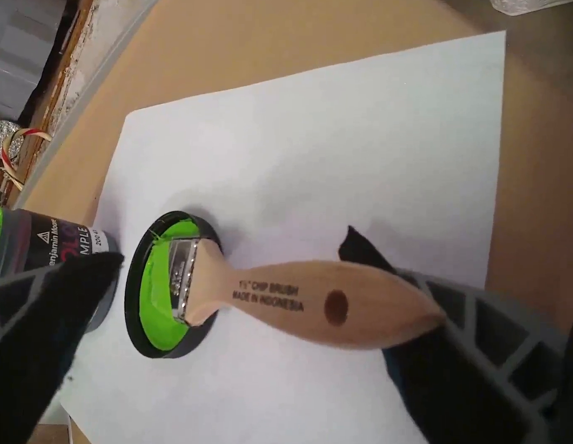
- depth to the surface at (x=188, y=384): 18 cm
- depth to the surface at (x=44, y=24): 135 cm
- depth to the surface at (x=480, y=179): 12 cm
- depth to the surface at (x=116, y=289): 25 cm
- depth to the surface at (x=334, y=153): 16 cm
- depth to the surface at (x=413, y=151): 14 cm
